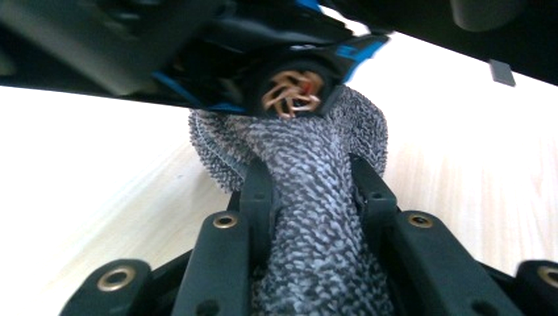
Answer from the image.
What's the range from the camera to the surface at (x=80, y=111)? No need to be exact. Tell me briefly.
The surface at (x=80, y=111) sits about 188 mm away.
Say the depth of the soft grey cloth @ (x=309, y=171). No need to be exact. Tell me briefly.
70 mm.
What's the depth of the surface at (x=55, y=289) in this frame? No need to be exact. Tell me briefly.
122 mm or so.
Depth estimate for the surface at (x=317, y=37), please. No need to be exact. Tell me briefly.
Close to 71 mm.
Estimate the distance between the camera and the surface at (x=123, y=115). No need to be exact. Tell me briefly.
Depth: 191 mm.
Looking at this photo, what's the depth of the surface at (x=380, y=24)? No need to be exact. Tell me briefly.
The camera is 73 mm from the surface at (x=380, y=24).
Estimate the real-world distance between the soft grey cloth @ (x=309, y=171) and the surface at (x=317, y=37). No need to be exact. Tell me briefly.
Best guess: 33 mm.
